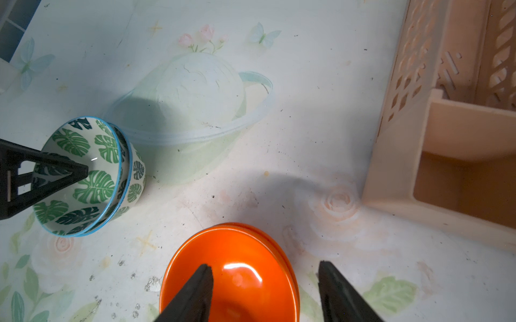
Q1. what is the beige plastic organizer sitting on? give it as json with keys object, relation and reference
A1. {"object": "beige plastic organizer", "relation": "on", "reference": "patterned tabletop"}

Q2. how far forward along the gripper's pointing direction is the beige file organizer at [460, 139] relative to the finger tips
A rough figure will do.
A2. The approach-axis offset between the TCP and the beige file organizer at [460, 139] is 7 centimeters.

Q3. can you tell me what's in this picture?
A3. a pale patterned tabletop with an orange bowl, a clear bowl, a stack of leaf-print bowls with a black gripper reaching into it, and a beige plastic organizer, with two black gripper fingers at the bottom edge.

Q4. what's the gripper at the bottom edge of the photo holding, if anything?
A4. nothing, its fingers are open

Q5. How far do I need to slide sideways to line up with the beige file organizer at [460, 139]? A rough figure will do.
A5. Lining my fingers up with the beige file organizer at [460, 139] takes a sideways move of 16 centimeters right.

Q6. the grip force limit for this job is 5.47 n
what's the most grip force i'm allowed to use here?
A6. 5.47 n

